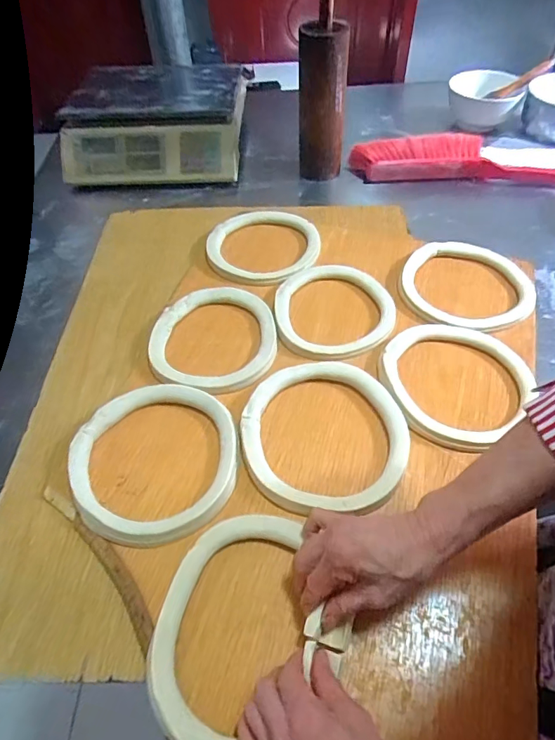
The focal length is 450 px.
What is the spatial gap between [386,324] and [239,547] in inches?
13.07

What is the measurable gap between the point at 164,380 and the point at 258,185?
0.512 m

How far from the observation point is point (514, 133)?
96.3 cm

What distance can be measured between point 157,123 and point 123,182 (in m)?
0.134

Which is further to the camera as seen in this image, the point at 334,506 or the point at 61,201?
the point at 61,201

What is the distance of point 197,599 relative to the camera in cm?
43.2

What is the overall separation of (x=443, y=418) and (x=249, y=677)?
1.085 feet

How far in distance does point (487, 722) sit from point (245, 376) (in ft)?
1.319

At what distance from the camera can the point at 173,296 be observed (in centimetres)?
70.8

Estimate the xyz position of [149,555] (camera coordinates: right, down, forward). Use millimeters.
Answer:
(-126, 184, 451)

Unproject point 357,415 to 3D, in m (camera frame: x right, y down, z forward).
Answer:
(0.096, 0.055, 0.543)

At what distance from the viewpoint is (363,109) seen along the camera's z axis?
3.531 feet

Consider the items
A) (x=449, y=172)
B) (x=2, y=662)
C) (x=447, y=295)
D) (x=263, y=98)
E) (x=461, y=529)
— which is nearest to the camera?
(x=461, y=529)

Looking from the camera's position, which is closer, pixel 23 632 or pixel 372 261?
pixel 23 632

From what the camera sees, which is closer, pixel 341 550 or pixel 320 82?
pixel 341 550

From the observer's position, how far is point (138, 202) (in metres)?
0.908

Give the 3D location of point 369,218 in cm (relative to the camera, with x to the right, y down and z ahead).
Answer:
(16.2, -26.6, 79.8)

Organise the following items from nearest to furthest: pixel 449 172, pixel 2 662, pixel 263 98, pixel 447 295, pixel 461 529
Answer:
1. pixel 461 529
2. pixel 2 662
3. pixel 447 295
4. pixel 449 172
5. pixel 263 98

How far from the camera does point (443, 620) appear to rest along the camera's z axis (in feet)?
1.315

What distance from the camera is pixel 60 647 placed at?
1.342 feet

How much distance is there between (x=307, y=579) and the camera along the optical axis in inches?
14.91

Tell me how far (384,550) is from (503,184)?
77.5 cm

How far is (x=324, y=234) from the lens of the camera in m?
0.765
